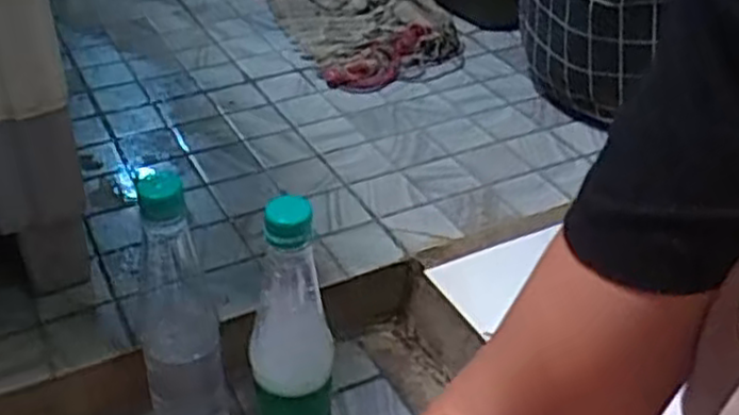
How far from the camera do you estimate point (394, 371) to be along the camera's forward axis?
2.361 feet

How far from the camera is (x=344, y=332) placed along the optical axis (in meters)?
0.746

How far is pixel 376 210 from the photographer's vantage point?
79.7cm

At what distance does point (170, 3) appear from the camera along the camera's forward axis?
1216mm

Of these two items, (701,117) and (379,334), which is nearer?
(701,117)

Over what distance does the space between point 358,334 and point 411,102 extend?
0.348 metres

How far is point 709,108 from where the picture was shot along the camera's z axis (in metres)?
0.253

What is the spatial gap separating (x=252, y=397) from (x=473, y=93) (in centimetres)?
50.0

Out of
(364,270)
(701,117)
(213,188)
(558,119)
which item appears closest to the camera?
(701,117)

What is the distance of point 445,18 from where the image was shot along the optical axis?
109.8cm

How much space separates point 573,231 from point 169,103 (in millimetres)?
762

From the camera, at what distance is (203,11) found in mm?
1204

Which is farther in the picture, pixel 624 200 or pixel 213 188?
pixel 213 188

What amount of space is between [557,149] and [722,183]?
66.5 cm

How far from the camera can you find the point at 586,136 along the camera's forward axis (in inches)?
36.14

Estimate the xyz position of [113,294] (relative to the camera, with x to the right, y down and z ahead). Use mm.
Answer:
(-227, 77, 680)

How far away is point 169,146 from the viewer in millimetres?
895

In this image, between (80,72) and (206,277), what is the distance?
48.6cm

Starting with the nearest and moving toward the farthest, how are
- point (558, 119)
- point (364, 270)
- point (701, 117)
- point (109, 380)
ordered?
point (701, 117) → point (109, 380) → point (364, 270) → point (558, 119)

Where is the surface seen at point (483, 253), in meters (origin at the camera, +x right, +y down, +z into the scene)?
(0.108, 0.044, 0.752)

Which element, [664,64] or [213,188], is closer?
[664,64]

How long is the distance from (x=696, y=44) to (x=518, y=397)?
0.464 ft

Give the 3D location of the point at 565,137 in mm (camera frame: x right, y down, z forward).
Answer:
(225, -81, 918)
